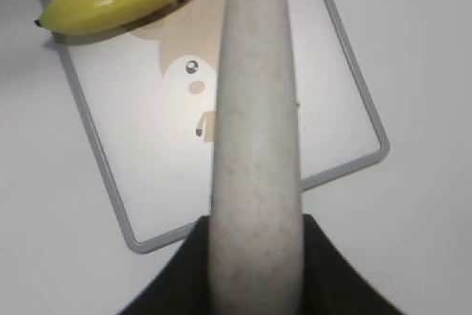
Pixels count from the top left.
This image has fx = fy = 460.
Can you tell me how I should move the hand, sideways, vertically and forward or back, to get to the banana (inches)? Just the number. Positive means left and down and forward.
(4.1, -1.3, 10.5)

